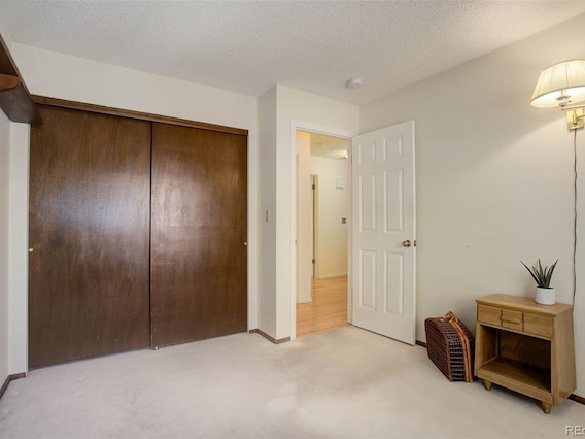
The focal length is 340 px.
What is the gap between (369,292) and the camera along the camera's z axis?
346cm

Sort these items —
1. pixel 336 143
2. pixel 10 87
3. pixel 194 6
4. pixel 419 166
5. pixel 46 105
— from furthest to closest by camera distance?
pixel 336 143 > pixel 419 166 > pixel 46 105 > pixel 194 6 > pixel 10 87

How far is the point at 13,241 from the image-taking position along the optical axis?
249 cm

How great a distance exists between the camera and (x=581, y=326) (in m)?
2.05

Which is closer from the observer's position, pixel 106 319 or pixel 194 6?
pixel 194 6

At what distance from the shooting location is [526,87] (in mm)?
2327

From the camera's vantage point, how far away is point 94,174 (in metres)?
2.76

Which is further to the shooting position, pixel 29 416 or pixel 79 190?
pixel 79 190

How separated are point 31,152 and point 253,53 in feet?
5.94

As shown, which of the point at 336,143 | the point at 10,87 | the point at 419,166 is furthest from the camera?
the point at 336,143

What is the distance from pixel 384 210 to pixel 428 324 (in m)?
1.11

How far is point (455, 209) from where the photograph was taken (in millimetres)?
2796

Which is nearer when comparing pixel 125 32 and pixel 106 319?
pixel 125 32

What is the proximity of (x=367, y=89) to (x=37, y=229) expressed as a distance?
302 centimetres

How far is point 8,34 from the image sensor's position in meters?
2.35

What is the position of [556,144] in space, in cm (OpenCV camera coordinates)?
(174, -49, 217)

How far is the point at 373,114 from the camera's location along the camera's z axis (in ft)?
11.7

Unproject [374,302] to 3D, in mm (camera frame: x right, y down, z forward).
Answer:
(830, 838, 3388)

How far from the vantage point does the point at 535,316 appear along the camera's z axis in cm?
198

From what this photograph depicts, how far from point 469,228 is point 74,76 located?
335 centimetres

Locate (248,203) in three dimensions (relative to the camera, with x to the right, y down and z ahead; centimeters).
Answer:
(-44, -16, 345)

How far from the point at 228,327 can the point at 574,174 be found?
9.95 feet

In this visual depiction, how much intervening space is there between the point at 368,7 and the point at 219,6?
89 cm
